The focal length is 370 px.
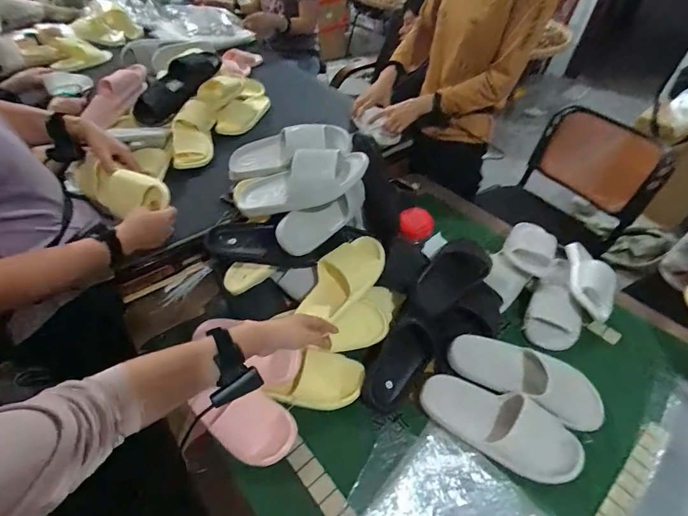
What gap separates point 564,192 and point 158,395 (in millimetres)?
2127

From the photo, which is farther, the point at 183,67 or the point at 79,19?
the point at 79,19

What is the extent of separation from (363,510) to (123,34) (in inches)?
68.25

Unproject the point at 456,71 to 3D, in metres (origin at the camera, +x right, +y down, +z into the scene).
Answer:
(0.302, -0.503, 0.994)

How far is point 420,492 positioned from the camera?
0.583 m

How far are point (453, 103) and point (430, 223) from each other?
1.293 feet

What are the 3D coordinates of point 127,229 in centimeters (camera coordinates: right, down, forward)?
(-39.4, -5.2, 67.4)

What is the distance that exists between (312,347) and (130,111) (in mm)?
951

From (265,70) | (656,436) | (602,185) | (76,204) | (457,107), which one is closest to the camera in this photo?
(656,436)

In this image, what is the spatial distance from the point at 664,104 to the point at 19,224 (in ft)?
7.479

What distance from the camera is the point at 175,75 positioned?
1.063 metres

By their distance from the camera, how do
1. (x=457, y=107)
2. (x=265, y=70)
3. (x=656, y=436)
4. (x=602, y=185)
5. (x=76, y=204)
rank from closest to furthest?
(x=656, y=436), (x=76, y=204), (x=457, y=107), (x=265, y=70), (x=602, y=185)

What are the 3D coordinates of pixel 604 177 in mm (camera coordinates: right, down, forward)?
(1274, -395, 1811)

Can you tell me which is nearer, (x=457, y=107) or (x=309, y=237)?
(x=309, y=237)

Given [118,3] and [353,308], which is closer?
[353,308]

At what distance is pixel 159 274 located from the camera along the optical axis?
849mm

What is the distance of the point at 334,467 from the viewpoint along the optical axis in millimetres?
622

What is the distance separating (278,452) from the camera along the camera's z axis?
1.993ft

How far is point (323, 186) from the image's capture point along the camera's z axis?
0.652 meters

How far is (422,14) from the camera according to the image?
1.135 meters

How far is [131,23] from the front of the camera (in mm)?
1637

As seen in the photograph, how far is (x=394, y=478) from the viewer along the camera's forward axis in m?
0.595

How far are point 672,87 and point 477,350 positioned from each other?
1.837 m
